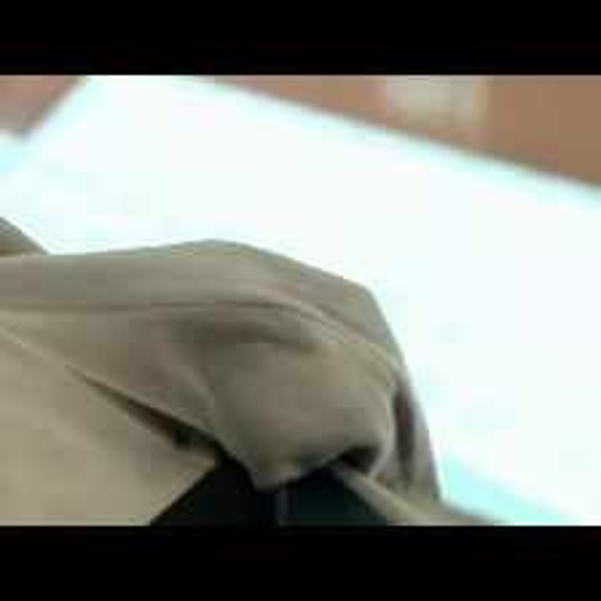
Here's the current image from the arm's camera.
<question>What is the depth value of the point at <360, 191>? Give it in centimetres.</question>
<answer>It's roughly 66.0 cm from the lens.</answer>
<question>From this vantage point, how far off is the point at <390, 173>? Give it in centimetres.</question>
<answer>The depth is 67.7 cm.</answer>
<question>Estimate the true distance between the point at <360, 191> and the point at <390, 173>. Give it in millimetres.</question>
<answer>Close to 46 mm.</answer>
